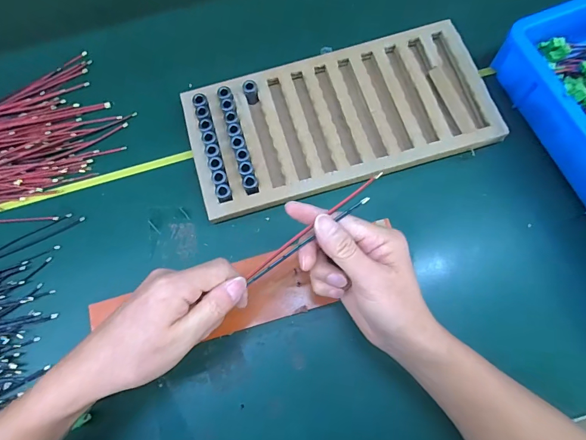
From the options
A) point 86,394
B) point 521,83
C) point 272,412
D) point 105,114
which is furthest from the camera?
point 105,114

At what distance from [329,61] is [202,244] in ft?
0.93

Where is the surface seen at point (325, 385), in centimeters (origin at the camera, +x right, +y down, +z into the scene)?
(3.4, 17.5, 38.3)

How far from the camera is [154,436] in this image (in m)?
0.37

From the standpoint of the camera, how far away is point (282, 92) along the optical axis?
17.69 inches

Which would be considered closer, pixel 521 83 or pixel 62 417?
pixel 62 417

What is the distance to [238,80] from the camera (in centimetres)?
44.6

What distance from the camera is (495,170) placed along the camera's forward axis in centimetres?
43.1

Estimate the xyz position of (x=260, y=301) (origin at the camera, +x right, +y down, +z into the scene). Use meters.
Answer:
(-0.036, 0.090, 0.393)

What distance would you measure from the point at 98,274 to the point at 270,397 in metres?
0.24

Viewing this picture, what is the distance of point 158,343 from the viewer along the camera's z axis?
26.5 cm

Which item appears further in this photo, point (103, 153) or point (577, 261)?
point (103, 153)

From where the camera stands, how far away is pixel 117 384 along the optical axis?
0.26 m

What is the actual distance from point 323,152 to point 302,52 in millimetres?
193

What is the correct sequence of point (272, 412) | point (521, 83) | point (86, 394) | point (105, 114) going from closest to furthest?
point (86, 394) < point (272, 412) < point (521, 83) < point (105, 114)

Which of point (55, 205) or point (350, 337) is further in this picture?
point (55, 205)

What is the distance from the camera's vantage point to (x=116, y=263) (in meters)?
0.41

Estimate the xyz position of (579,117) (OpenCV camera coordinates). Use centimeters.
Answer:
(29.6, -10.6, 37.1)

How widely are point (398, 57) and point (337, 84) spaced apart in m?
0.09

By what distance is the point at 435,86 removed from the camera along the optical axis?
0.45 metres

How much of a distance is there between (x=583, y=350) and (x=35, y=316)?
59.2cm

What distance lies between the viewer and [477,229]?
1.364 feet

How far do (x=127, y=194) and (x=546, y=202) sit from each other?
0.50m
